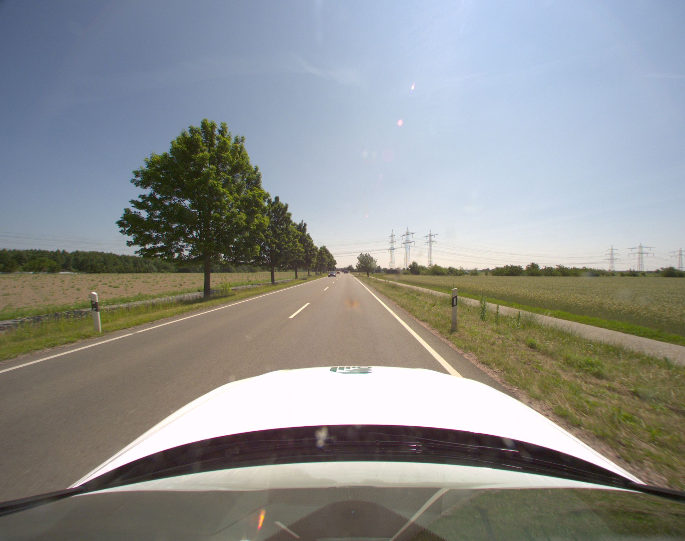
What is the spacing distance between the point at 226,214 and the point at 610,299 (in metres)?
21.3

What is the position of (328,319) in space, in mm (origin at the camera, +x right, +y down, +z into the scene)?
(-599, 1576, 8092)

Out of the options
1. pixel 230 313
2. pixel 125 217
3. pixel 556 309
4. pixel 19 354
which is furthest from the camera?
pixel 556 309

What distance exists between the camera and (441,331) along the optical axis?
628 centimetres

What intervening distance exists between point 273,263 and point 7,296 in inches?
891

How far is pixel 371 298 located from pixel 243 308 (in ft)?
21.3

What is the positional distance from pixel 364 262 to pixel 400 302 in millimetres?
57726

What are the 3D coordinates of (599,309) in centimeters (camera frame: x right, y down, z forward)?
(1311, 211, 1334)

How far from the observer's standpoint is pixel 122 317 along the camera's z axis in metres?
9.18

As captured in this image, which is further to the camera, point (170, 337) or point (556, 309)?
point (556, 309)

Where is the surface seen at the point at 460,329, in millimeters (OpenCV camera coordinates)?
(2859, 1519, 6491)

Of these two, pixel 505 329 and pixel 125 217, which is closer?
pixel 505 329

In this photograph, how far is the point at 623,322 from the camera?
11174mm

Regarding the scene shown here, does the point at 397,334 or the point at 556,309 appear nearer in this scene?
the point at 397,334

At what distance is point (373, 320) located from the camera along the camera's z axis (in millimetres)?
7926

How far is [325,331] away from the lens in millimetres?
6452

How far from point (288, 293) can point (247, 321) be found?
984 centimetres

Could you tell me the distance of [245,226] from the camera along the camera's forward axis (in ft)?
53.1

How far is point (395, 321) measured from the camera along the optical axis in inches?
302

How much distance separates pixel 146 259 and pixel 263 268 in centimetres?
1820

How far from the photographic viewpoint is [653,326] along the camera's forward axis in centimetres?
1044

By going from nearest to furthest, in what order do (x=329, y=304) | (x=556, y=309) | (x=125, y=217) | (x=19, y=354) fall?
(x=19, y=354)
(x=329, y=304)
(x=125, y=217)
(x=556, y=309)

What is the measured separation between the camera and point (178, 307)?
1147cm
